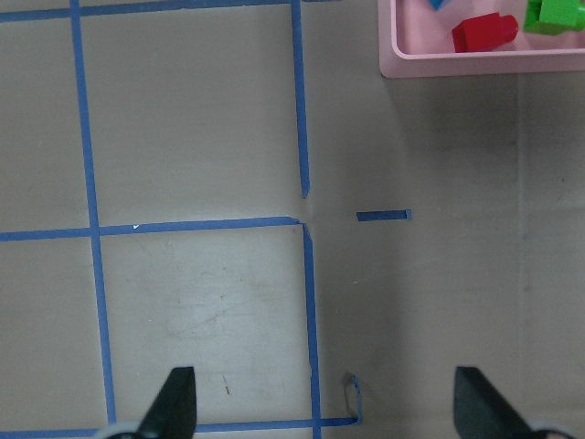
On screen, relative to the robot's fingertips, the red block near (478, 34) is higher.
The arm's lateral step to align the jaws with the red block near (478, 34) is 17.4 cm right.
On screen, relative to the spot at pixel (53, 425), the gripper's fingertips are higher.
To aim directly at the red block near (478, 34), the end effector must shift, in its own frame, up.
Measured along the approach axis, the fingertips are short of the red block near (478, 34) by 29.1 cm.
